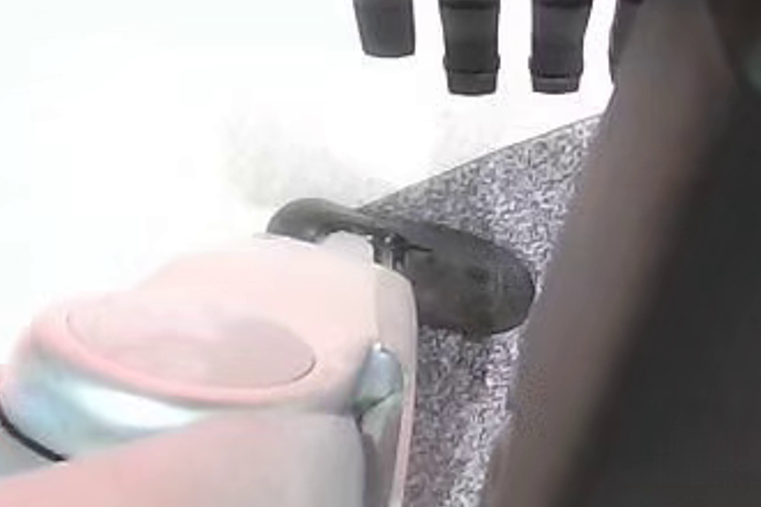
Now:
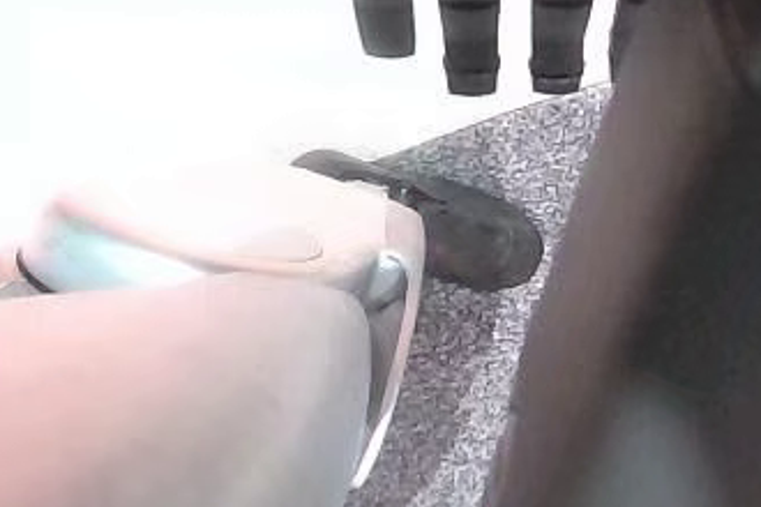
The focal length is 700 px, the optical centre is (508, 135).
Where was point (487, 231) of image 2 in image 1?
[477, 276]
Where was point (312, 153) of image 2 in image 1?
[296, 203]
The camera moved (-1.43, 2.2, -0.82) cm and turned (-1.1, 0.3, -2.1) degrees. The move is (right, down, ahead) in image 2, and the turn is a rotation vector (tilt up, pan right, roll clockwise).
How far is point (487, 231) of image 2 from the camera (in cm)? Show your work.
In image 1: (477, 276)
Lens distortion: small
Corrected for the turn = (477, 276) rotated by (1.1, -0.3, 2.1) degrees = (469, 261)
Shift in y = 261 - 231 = 30 px
Pixels from centre = 261 - 135 = 126 px
Depth = (focal length · move down - pixels from centre · move ahead) / shift = (700 · 2.2 - 126 · (-0.82)) / 30 = (1540 - (-103.32)) / 30 = 1643.32 / 30 = 54.8 cm
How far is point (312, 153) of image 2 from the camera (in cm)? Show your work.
In image 1: (296, 203)
Lens distortion: small
Corrected for the turn = (296, 203) rotated by (1.1, -0.3, 2.1) degrees = (290, 182)
Shift in y = 182 - 153 = 29 px
Pixels from centre = 182 - 135 = 47 px
Depth = (focal length · move down - pixels from centre · move ahead) / shift = (700 · 2.2 - 47 · (-0.82)) / 29 = (1540 - (-38.54)) / 29 = 1578.54 / 29 = 54.4 cm
